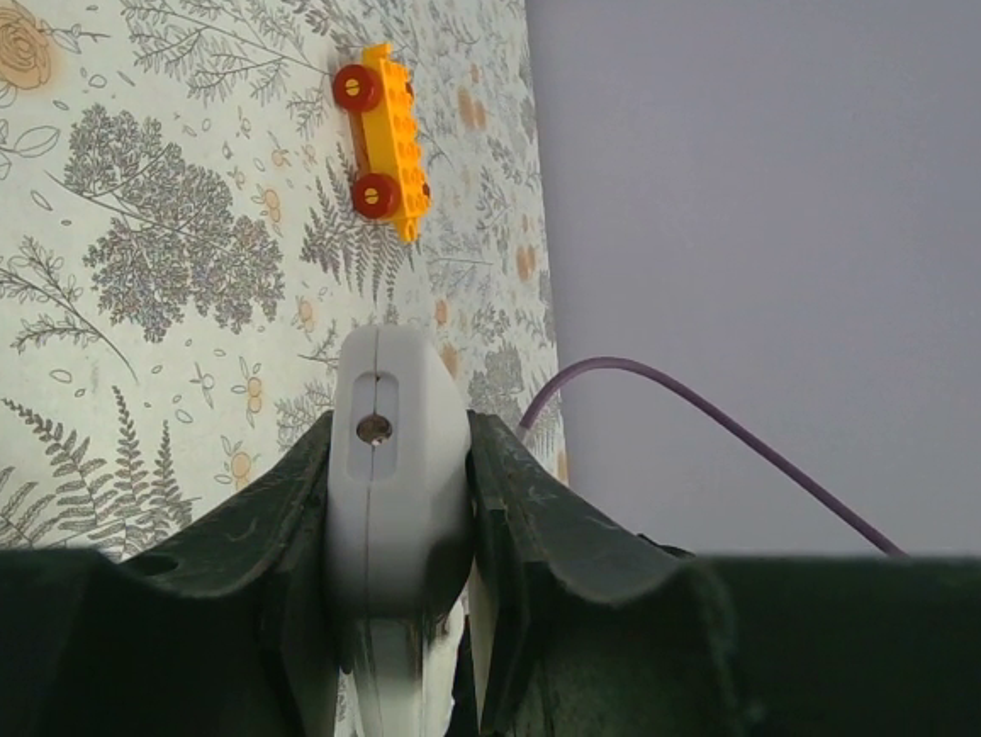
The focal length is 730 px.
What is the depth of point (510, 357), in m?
0.69
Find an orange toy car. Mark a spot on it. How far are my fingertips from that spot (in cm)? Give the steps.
Where the fingertips would meet: pixel (416, 429), depth ≈ 14.9 cm
Orange toy car: pixel (372, 87), depth ≈ 42.6 cm
Forward = object depth − fingertip depth = 42.6 − 14.9 = 27.7 cm
Right of the fingertips ≈ -3.0 cm
Down from the fingertips ≈ -16.5 cm
Distance = √(forward² + right² + down²) = √(27.7² + (-3.0)² + (-16.5)²) = 32.4 cm
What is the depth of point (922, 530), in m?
0.73
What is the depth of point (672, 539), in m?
0.83
